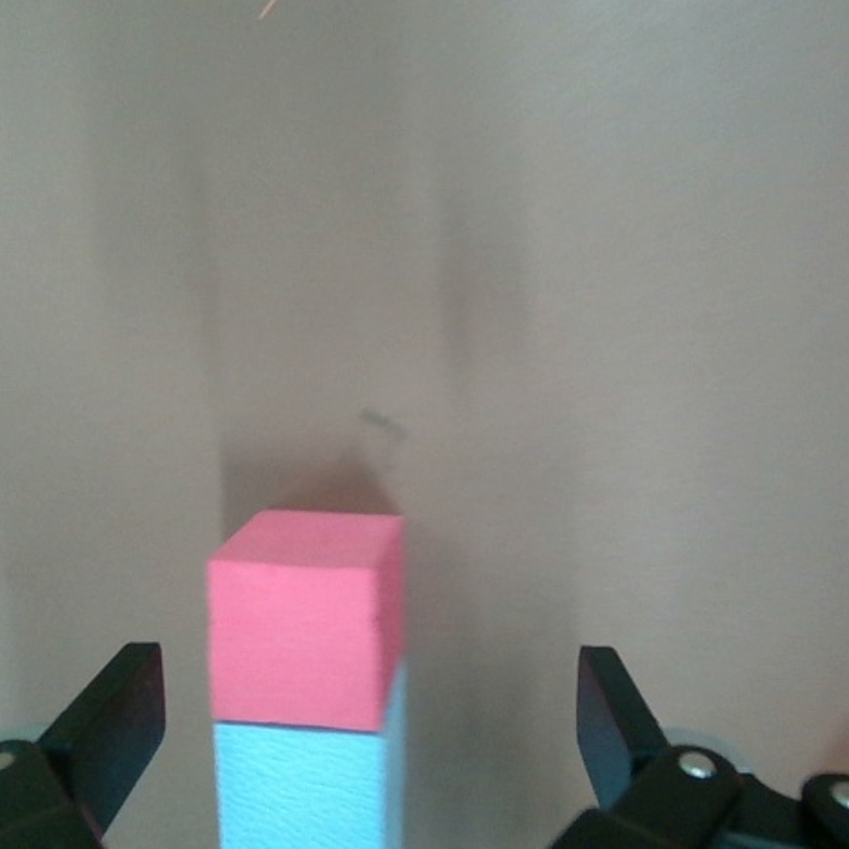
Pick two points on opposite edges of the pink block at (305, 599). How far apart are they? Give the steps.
Physical size ≈ 8.0 cm
Endpoints: (305, 511), (305, 724)
Apparent size = 724 - 511 = 213 px
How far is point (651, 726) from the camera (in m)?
0.118
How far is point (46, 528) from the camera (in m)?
0.306
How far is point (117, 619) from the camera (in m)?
0.308
